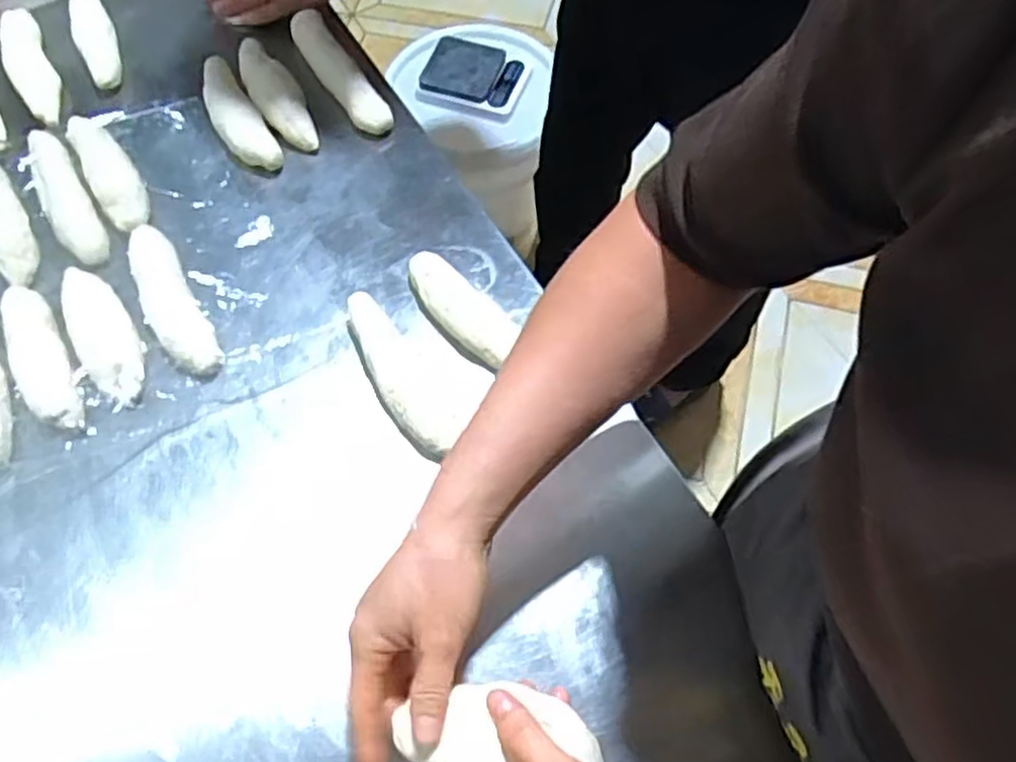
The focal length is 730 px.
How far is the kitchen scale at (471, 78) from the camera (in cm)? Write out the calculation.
Endpoints: (428, 58), (520, 86)
Actual size ≈ 16.2 cm
Size in pixels = √((520 − 428)² + (86 − 58)²) = 96 px
Distance = focal length × actual size / size in pixels = 730 × 16.2 / 96 = 123.2 cm
